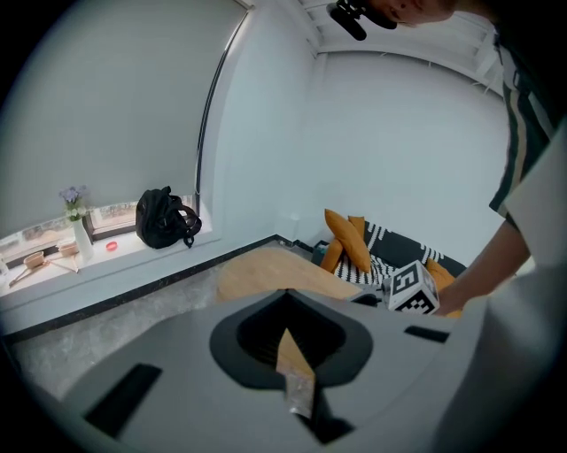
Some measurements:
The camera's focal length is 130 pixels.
**How far into the scene is point (254, 143), counting from the camera? Measure in cm.**
104.2 cm.

**How far into the scene is point (281, 226), counting from the camera? Measure in cm.**
184.3 cm.

**How far into the scene is point (182, 268), counting from the camera? Measure in cm.**
89.5 cm.

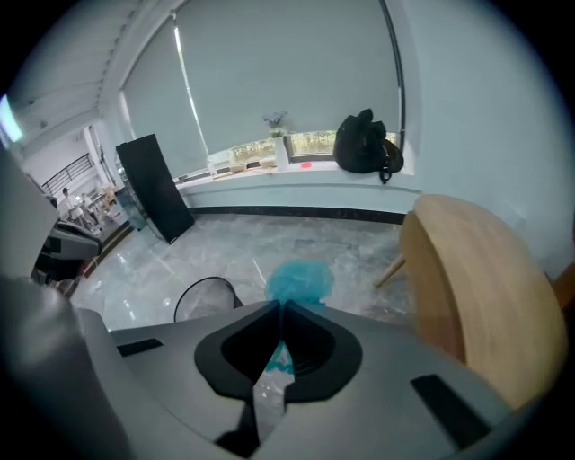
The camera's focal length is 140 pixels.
**How far into the scene is point (371, 202), counting from the camera? Measure in cm.**
85.4 cm.

**How far into the scene is point (312, 216), counting from the camera? Measure in cm.**
112.0 cm.

**How far into the scene is point (322, 178), counting from the camera? Measure in cm.**
87.2 cm.

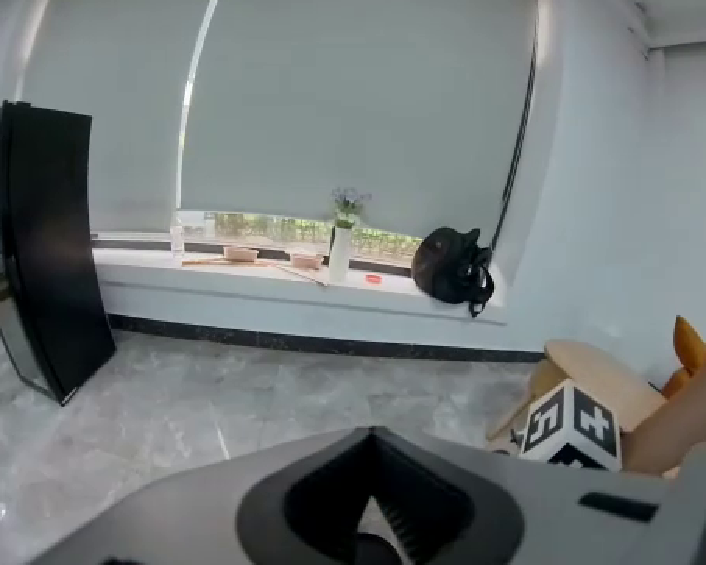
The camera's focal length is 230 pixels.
**How far into the scene is point (257, 333), counting from the camera? Measure in cm.**
112.4 cm.

**How far into the scene is point (465, 411), counting from the camera? Measure in cm.**
89.8 cm.

**How far into the scene is point (561, 191), counting from the camera? Measure in cm.**
98.3 cm.

